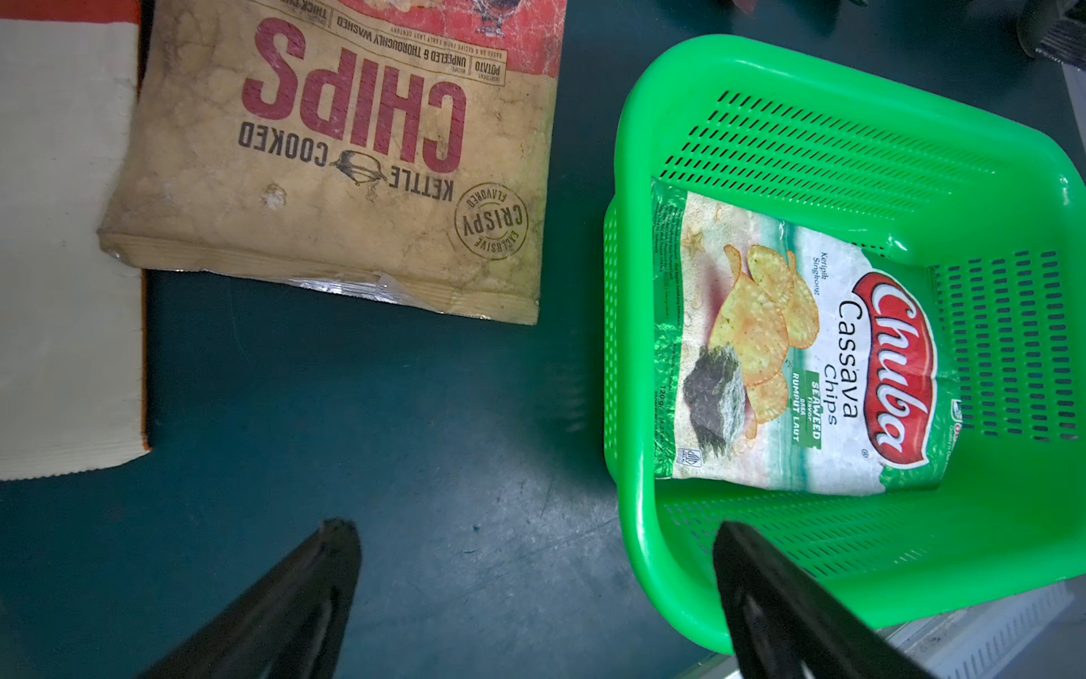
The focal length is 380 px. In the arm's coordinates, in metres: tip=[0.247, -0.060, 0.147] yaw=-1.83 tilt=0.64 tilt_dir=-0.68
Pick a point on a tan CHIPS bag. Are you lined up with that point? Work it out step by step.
Tan CHIPS bag: at (341, 149)
Where the gripper would land if lowered vertically: (471, 447)
Offset right in the image ≈ -0.073 m
Offset up in the image ≈ 0.153 m
Image right, in the arm's axes = (cos(yaw), sin(yaw)) = (cos(-1.83), sin(-1.83)) = (-0.256, -0.967)
Image up, in the arm's axes = (-sin(yaw), cos(yaw)) = (0.967, -0.256)
Move = offset right × image right + offset up × image up = -0.073 × (-0.256, -0.967) + 0.153 × (0.967, -0.256) = (0.167, 0.031) m
New position = tip + move = (0.247, -0.060) + (0.167, 0.031) = (0.414, -0.029) m
Distance to move = √(0.167² + 0.031²) = 0.170 m
Lined up (within 0.02 m)? 0.170 ≥ 0.02, so no
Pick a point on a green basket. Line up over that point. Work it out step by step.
Green basket: at (782, 133)
Where the gripper would land if lowered vertically: (471, 447)
Offset right in the image ≈ 0.164 m
Offset up in the image ≈ 0.167 m
Image right, in the arm's axes = (cos(yaw), sin(yaw)) = (cos(-1.83), sin(-1.83)) = (-0.256, -0.967)
Image up, in the arm's axes = (-sin(yaw), cos(yaw)) = (0.967, -0.256)
Move = offset right × image right + offset up × image up = 0.164 × (-0.256, -0.967) + 0.167 × (0.967, -0.256) = (0.120, -0.201) m
New position = tip + move = (0.247, -0.060) + (0.120, -0.201) = (0.367, -0.261) m
Distance to move = √(0.120² + (-0.201)²) = 0.234 m
Lined up already (within 0.02 m)? 0.234 ≥ 0.02, so no
